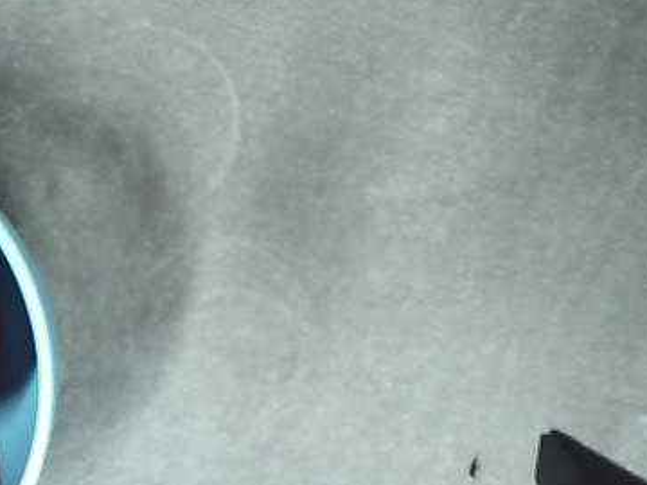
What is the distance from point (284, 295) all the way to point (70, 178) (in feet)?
0.218

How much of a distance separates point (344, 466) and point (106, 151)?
4.26 inches

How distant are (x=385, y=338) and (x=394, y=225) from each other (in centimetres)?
3.1

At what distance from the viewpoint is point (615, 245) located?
22.6 centimetres

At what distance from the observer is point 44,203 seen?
0.712 ft

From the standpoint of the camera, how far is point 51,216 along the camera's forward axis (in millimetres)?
217

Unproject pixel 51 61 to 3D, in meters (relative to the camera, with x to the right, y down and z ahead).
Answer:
(-0.074, -0.049, 0.216)

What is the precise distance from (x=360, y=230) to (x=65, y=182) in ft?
0.267

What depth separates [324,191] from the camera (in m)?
0.222

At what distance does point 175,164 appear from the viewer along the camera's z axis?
219 mm

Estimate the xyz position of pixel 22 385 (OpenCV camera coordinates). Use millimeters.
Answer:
(-78, 37, 204)

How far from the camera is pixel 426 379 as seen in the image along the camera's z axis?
22.4 cm

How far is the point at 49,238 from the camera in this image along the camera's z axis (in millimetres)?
217

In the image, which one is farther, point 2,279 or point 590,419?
point 590,419

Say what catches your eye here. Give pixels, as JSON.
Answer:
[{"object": "bowl", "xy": [29, 374]}]

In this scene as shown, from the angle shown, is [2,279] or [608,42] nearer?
[2,279]

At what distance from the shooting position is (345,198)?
0.222 meters
